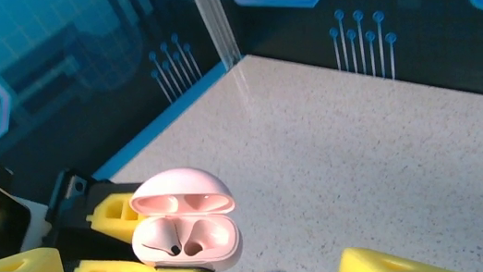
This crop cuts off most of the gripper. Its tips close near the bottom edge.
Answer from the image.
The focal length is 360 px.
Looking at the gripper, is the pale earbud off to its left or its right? left
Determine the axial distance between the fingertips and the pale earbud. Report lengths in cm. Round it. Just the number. 5
